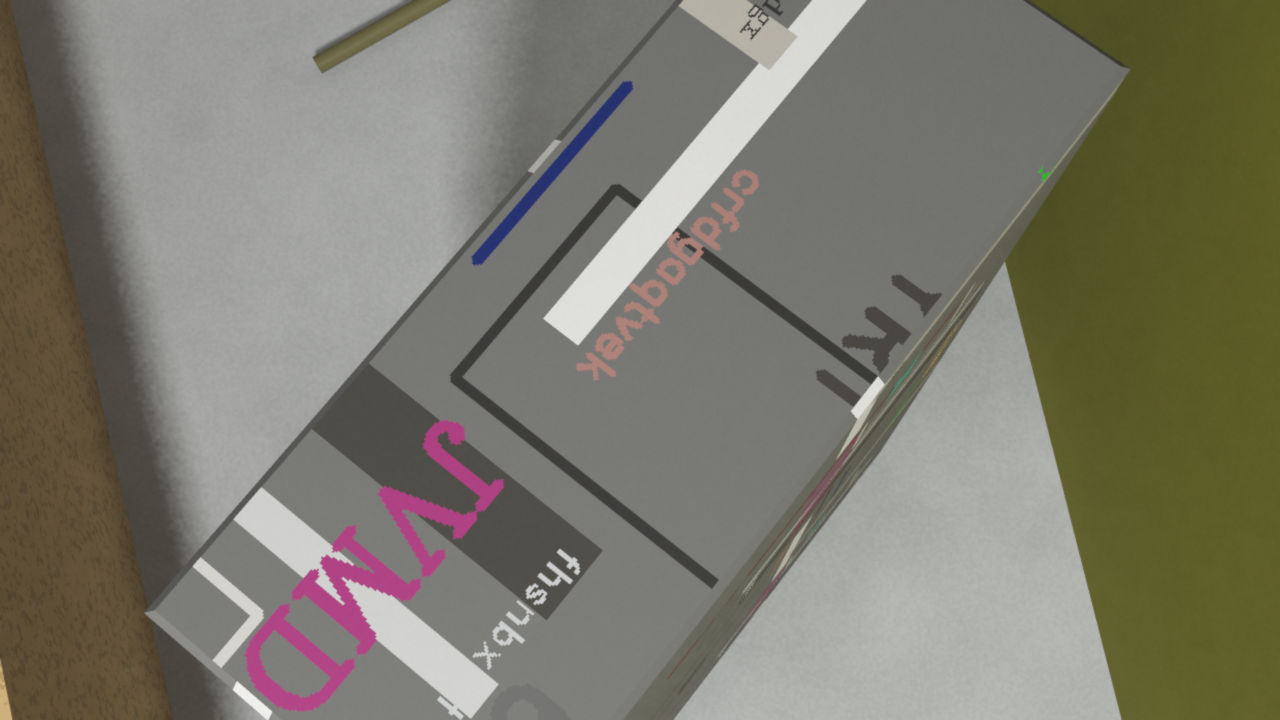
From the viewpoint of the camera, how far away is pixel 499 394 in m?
0.129

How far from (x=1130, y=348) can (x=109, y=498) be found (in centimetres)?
18.7

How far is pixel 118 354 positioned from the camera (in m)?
0.309

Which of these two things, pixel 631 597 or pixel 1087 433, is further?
pixel 1087 433

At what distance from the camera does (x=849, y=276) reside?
131 millimetres

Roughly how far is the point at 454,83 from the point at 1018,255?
0.397 ft

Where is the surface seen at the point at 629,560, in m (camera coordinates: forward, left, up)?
(0.126, 0.001, -0.016)

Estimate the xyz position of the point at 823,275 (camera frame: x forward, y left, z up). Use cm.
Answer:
(13.2, -1.6, 0.7)

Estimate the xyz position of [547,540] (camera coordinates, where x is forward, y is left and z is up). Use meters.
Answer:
(0.126, 0.008, -0.015)

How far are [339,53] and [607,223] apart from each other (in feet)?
0.671

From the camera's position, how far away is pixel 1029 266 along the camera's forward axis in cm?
29.5

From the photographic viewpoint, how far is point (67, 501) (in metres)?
0.269

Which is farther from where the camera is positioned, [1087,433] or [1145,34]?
[1087,433]

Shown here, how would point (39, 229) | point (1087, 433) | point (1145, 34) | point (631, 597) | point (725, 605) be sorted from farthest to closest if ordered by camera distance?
point (39, 229), point (1087, 433), point (1145, 34), point (725, 605), point (631, 597)

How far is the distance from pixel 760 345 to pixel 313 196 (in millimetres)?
205

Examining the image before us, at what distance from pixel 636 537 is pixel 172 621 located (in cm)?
3.8

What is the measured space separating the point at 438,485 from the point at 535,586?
0.012 metres

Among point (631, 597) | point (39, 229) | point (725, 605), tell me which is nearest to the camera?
point (631, 597)

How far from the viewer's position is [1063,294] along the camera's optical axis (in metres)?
0.277

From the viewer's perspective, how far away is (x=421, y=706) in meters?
0.123

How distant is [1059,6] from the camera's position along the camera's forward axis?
252 millimetres

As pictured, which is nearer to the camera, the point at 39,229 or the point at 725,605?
the point at 725,605

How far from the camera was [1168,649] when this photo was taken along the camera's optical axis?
0.255 m
